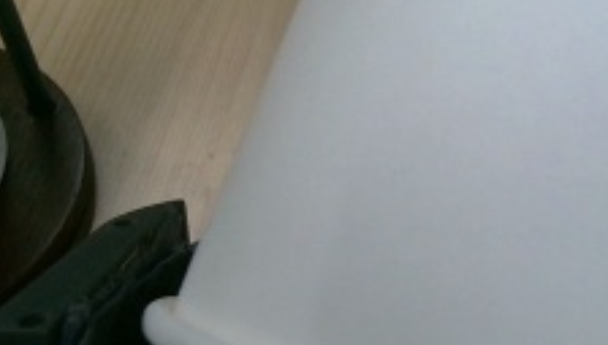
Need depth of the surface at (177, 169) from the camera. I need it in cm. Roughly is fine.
Roughly 21 cm from the viewpoint.
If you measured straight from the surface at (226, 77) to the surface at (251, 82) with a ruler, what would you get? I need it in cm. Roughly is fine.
About 1 cm.
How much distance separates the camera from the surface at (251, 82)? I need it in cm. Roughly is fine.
That's 23 cm.
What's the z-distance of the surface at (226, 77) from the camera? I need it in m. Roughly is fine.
It's 0.23 m away.
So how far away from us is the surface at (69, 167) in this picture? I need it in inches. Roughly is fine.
About 8 in.
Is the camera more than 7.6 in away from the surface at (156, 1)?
Yep.
